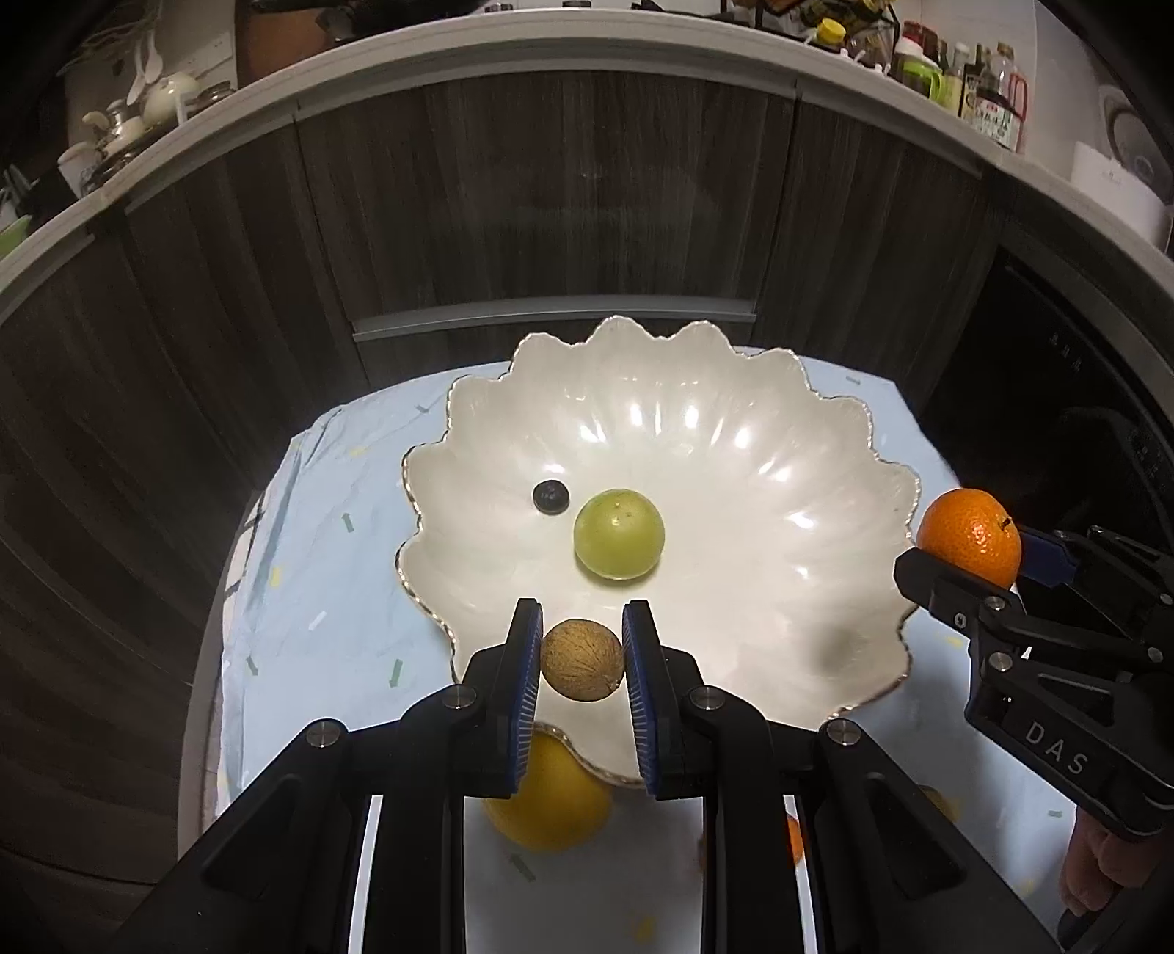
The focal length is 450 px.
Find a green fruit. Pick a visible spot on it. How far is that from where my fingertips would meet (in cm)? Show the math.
Where the fingertips would meet: pixel (582, 617), depth ≈ 13.1 cm
Green fruit: pixel (618, 536), depth ≈ 22.1 cm
Forward = object depth − fingertip depth = 22.1 − 13.1 = 9.0 cm
Right of the fingertips ≈ 1.8 cm
Down from the fingertips ≈ -1.7 cm
Total distance = √(forward² + right² + down²) = √(9.0² + 1.8² + (-1.7)²) = 9.3 cm
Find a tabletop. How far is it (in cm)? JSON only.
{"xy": [323, 588], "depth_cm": 24.2}
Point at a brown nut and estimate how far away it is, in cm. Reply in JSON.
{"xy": [582, 659], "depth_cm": 10.4}
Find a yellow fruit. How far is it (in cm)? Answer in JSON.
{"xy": [547, 808], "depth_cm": 14.0}
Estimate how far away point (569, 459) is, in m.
0.296
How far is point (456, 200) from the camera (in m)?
0.433
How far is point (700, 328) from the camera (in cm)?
29.6
